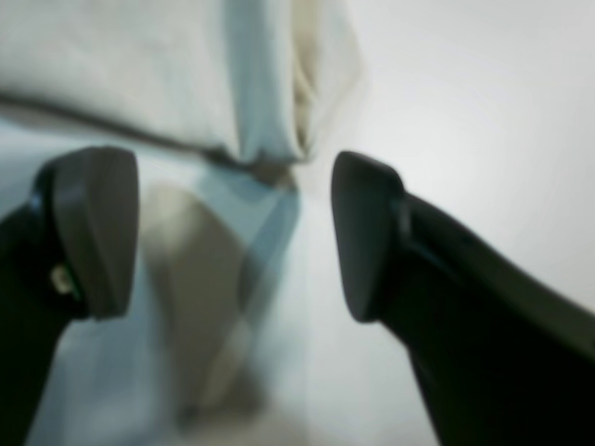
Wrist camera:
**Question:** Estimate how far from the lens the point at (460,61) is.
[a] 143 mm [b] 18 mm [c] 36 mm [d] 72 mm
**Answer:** a

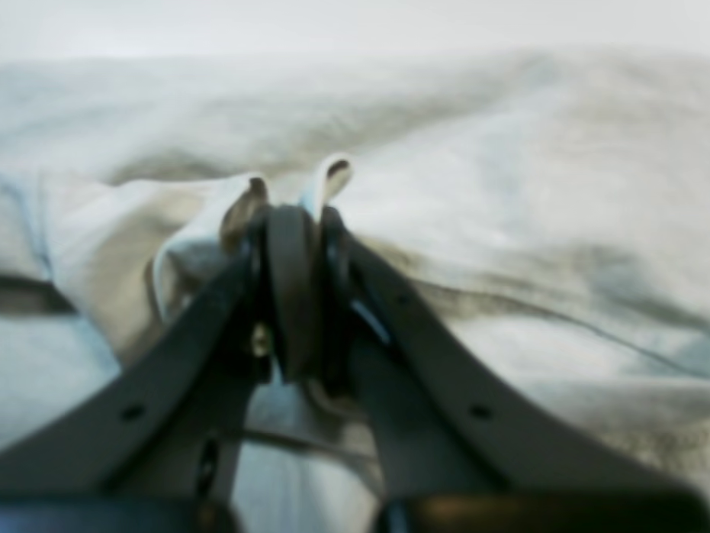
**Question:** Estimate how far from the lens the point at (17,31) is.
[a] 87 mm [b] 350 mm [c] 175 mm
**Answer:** c

